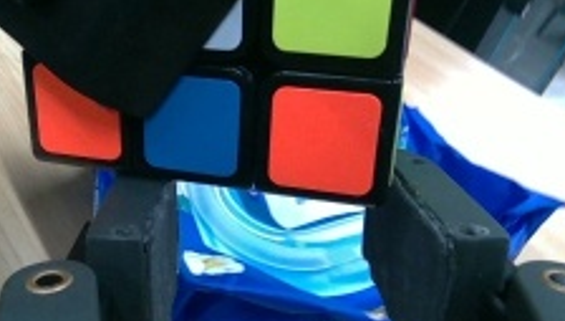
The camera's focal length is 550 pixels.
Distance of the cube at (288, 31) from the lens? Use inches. Roughly 3.1in.
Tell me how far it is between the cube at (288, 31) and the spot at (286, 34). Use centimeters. Roughly 0.4cm.
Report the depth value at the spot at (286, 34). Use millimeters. Roughly 83mm.
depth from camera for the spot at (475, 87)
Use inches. Roughly 18.5in.
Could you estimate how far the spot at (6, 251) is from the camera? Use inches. Roughly 7.2in.
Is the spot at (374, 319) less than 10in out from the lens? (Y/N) Y.
